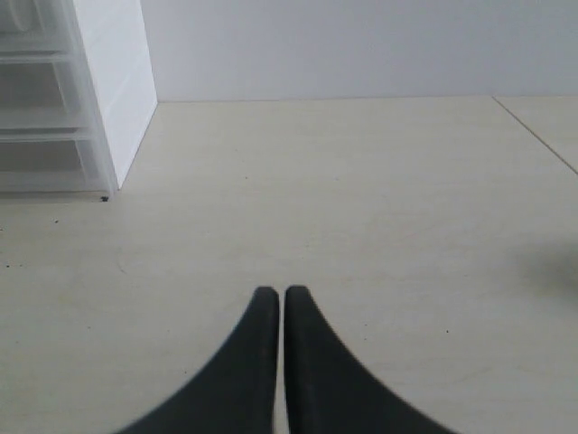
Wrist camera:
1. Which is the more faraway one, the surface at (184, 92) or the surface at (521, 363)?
the surface at (184, 92)
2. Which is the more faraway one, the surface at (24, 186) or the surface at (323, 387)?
the surface at (24, 186)
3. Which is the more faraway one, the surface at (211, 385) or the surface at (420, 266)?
the surface at (420, 266)
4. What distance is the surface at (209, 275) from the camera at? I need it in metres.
0.374 metres
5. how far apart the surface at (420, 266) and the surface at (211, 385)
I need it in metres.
0.338 metres
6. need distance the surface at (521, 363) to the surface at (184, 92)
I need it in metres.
0.544 metres
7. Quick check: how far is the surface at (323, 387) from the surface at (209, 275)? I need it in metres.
0.313 metres
